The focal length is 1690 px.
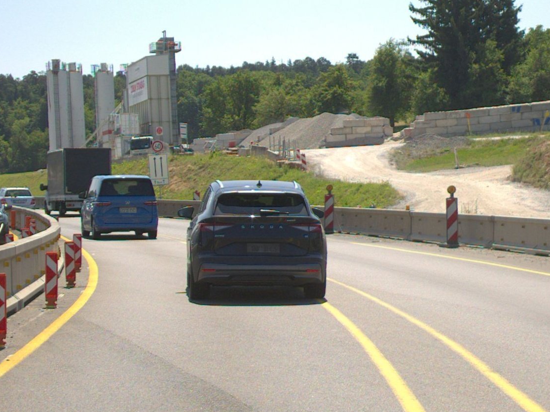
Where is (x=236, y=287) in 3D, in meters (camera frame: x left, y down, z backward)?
(0.49, 1.04, -21.64)

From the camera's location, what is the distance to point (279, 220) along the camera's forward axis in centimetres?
2110

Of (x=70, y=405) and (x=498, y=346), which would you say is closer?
(x=70, y=405)

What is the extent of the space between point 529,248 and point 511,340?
68.1 ft

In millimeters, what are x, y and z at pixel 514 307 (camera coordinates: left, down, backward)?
(-2975, 1251, -20928)

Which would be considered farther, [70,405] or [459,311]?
[459,311]

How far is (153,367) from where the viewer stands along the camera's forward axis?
46.6ft

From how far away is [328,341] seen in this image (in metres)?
16.4

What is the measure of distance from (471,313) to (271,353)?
544cm

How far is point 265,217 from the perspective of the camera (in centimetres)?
2118

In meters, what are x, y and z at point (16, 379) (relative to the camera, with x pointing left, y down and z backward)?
(2.05, 1.37, -13.47)

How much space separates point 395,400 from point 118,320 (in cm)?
760

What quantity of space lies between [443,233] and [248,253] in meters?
22.7

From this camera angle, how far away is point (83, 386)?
1302 centimetres

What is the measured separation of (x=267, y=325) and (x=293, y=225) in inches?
118

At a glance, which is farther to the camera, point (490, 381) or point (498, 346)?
point (498, 346)

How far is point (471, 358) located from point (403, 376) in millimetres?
1616

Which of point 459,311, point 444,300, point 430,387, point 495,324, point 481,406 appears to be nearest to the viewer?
point 481,406

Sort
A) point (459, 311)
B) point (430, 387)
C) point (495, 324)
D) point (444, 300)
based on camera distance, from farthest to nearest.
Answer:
point (444, 300)
point (459, 311)
point (495, 324)
point (430, 387)

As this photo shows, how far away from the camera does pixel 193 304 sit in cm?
2178

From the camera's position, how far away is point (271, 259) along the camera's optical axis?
21.2 m

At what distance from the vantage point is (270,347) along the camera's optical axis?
15.9 m

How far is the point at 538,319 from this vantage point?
755 inches
